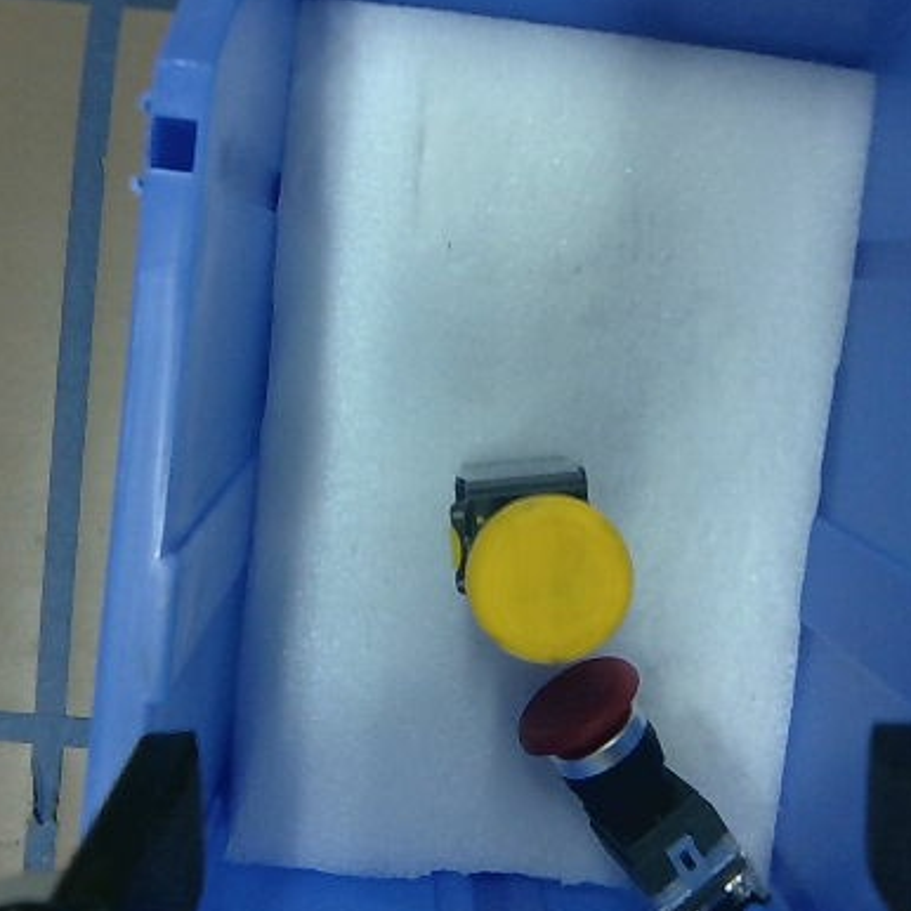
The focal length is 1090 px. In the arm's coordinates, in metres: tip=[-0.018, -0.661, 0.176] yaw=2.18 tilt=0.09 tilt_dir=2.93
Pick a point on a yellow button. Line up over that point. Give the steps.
Yellow button: at (546, 572)
Where the gripper would land: (473, 594)
Error right in the picture ≈ 0.017 m
Error up in the picture ≈ 0.005 m
Picture right, in the arm's axes = (cos(yaw), sin(yaw)) = (cos(2.18), sin(2.18)) = (-0.572, 0.820)
Picture up, in the arm's axes = (-sin(yaw), cos(yaw)) = (-0.820, -0.572)
Move = error right × picture right + error up × picture up = 0.017 × (-0.572, 0.820) + 0.005 × (-0.820, -0.572) = (-0.014, 0.011) m
Goal = tip + move = (-0.018, -0.661) + (-0.014, 0.011) = (-0.032, -0.650) m
Distance to move = √((-0.014)² + 0.011²) = 0.018 m
Lined up before the move (within 0.02 m)? 0.018 < 0.02, so yes
